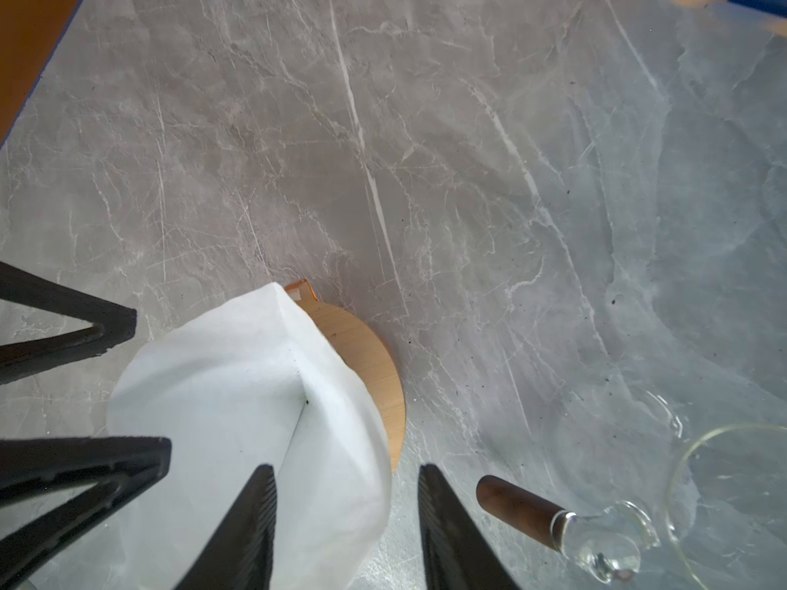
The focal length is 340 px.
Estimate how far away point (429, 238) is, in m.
0.29
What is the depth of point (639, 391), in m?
0.25
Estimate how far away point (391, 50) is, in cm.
32.1
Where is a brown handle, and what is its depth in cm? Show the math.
Location: (509, 502)
Opposite edges: (477, 486), (562, 531)
Size in the image = sqrt((562 - 477)**2 + (531 - 486)**2) = 96 px
True size ~ 6.0 cm
Depth = focal length * true size / size in the image = 340 * 6.0 / 96 = 21.2 cm
